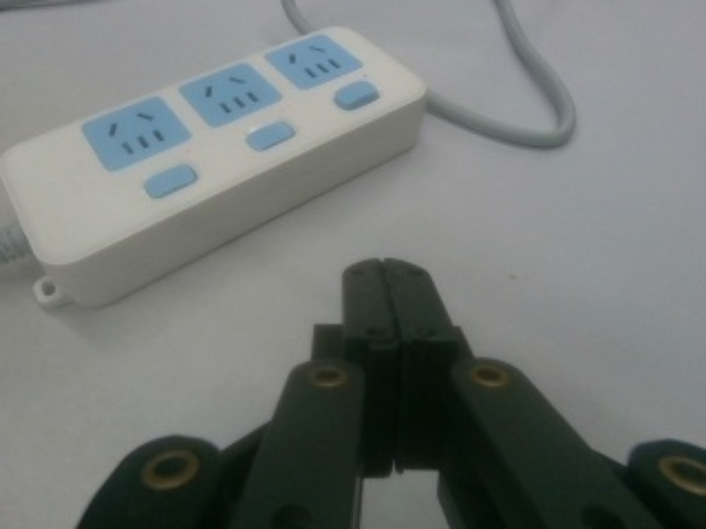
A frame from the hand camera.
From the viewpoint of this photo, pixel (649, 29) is 0.296 m away.
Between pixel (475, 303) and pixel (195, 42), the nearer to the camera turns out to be pixel (475, 303).
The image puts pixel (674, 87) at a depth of 0.262 m.
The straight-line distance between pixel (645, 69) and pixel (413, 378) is 0.277 m.
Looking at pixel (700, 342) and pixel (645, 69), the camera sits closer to pixel (700, 342).
